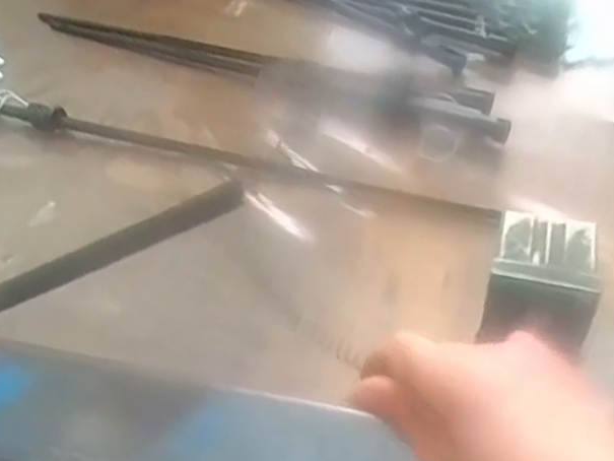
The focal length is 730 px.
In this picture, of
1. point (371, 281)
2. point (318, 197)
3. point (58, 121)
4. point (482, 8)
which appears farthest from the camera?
point (482, 8)

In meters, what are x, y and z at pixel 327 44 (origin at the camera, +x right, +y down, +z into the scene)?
(0.032, -0.290, 1.135)

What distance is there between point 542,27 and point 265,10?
455 millimetres

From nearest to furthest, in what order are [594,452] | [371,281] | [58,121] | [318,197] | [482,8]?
[594,452]
[371,281]
[318,197]
[58,121]
[482,8]

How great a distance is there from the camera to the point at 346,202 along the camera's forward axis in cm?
65.6

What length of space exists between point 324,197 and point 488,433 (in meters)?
0.402

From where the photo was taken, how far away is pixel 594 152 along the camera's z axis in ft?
2.298

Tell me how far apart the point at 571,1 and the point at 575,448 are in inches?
27.56

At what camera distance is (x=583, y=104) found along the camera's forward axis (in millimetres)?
755

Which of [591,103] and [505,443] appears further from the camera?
[591,103]

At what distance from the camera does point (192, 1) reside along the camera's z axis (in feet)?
3.571

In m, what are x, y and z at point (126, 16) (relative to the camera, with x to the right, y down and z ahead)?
(-0.264, -0.312, 1.066)

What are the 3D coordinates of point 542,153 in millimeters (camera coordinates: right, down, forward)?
(226, -74, 700)

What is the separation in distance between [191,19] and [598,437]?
958 mm

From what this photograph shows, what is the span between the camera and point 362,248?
61.3 centimetres

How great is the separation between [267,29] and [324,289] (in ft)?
2.136

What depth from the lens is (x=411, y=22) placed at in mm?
818

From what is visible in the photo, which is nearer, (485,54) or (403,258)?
(403,258)

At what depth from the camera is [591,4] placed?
0.838m

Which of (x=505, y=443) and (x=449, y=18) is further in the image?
(x=449, y=18)

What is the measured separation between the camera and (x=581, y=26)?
0.818 meters

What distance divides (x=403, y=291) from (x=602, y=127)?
300mm

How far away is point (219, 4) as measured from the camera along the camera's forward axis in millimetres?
1102
